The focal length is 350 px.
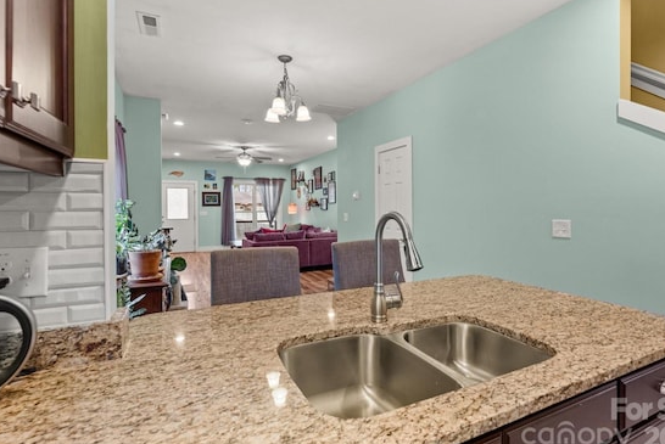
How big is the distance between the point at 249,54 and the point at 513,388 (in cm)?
298

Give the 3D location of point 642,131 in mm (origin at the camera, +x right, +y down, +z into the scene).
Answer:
(1694, -493, 1808)

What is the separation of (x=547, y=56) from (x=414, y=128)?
1427 millimetres

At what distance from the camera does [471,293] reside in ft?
4.96

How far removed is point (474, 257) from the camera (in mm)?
2858

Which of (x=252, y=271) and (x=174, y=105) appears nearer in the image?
(x=252, y=271)

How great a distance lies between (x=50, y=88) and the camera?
2.52 ft

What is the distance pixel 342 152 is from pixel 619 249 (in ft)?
11.8

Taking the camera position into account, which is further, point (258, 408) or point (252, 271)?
point (252, 271)

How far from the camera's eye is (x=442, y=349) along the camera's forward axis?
4.02 ft

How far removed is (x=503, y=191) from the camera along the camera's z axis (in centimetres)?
259

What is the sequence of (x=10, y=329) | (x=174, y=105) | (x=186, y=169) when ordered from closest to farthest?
(x=10, y=329)
(x=174, y=105)
(x=186, y=169)

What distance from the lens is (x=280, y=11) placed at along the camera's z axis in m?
2.25

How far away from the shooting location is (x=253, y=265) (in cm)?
166

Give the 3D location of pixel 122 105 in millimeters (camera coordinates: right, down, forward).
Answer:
(-2302, -1292, 3883)

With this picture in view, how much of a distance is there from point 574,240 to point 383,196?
2.21 meters

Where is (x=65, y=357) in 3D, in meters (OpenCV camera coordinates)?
(-0.64, 0.32, 0.88)

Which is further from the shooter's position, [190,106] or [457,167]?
[190,106]

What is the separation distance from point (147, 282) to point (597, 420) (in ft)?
8.86

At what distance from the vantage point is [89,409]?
71cm

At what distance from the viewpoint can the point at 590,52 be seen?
6.58 ft

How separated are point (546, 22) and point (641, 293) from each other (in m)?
1.81

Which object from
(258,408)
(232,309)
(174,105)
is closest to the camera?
(258,408)
